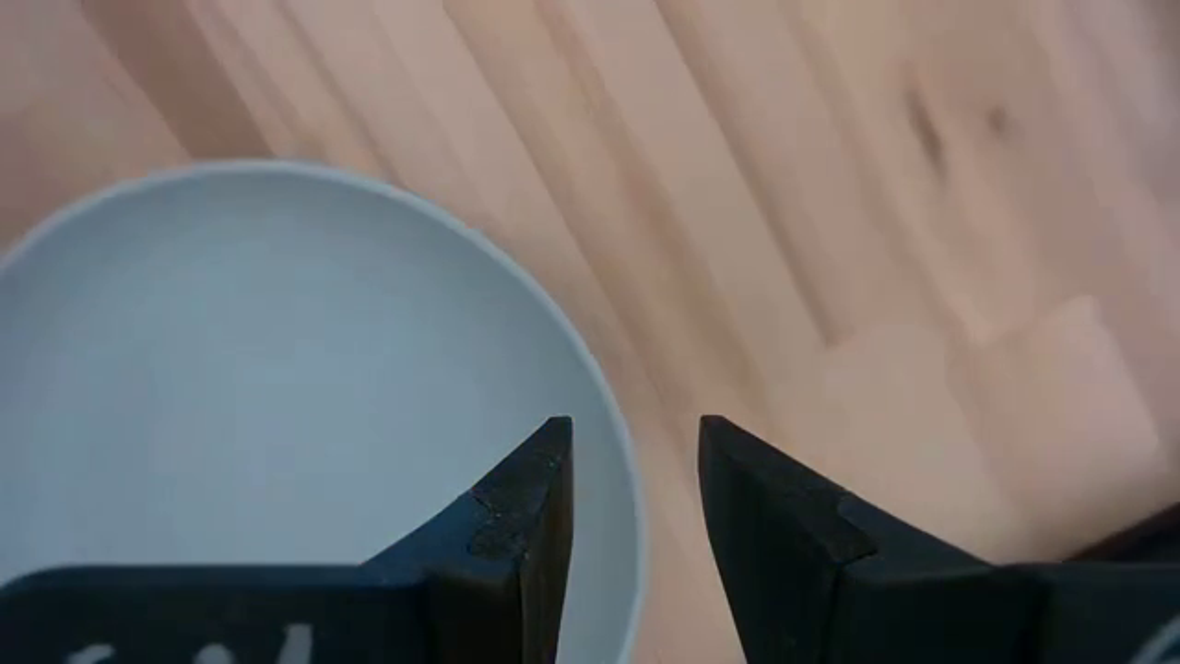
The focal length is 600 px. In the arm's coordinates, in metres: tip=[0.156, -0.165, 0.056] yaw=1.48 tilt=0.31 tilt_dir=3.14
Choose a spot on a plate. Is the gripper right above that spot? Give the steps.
Plate: at (288, 353)
Spot straight below the gripper: (630, 386)
Offset right in the image ~ -0.100 m
Offset up in the image ~ 0.010 m
Image right, in the arm's axes = (cos(yaw), sin(yaw)) = (cos(1.48), sin(1.48)) = (0.091, 0.996)
Image up, in the arm's axes = (-sin(yaw), cos(yaw)) = (-0.996, 0.091)
Move = offset right * image right + offset up * image up = -0.100 * (0.091, 0.996) + 0.010 * (-0.996, 0.091) = (-0.019, -0.099) m
Target = tip + move = (0.156, -0.165) + (-0.019, -0.099) = (0.137, -0.264) m
Distance to move = sqrt((-0.019)**2 + (-0.099)**2) = 0.101 m
Lined up (within 0.02 m)? 0.101 >= 0.02, so no
